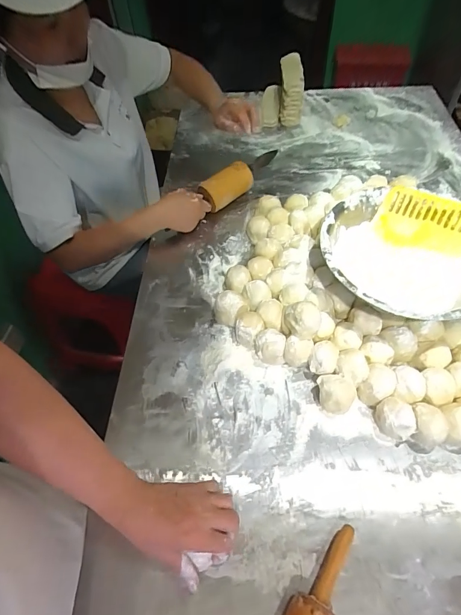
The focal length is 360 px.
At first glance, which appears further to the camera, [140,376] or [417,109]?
[417,109]

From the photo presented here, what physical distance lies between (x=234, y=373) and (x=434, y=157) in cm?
79.7

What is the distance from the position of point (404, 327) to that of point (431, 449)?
0.622ft

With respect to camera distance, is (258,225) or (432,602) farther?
(258,225)

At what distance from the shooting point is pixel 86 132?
0.778 m

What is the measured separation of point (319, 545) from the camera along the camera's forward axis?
0.469 meters

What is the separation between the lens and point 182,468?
1.726 ft

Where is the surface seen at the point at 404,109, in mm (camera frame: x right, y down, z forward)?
(523, -595, 1092)

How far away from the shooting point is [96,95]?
2.554 ft

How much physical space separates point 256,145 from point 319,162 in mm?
191

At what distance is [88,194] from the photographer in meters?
0.849

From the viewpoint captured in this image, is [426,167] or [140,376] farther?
[426,167]

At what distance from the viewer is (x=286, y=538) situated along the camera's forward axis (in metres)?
0.476

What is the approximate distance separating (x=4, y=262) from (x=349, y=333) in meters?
0.993

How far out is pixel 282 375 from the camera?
606 mm

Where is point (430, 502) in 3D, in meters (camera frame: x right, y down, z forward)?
(0.270, 0.262, 0.490)

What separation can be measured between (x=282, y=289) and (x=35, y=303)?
917 mm

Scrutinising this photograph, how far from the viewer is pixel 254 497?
501mm

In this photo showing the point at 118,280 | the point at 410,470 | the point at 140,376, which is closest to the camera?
the point at 410,470

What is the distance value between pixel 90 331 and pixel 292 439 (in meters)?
0.960

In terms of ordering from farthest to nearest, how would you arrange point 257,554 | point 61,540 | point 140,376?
1. point 140,376
2. point 257,554
3. point 61,540

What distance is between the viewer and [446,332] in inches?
23.49

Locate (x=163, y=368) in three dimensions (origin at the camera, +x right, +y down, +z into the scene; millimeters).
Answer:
(-114, 104, 622)
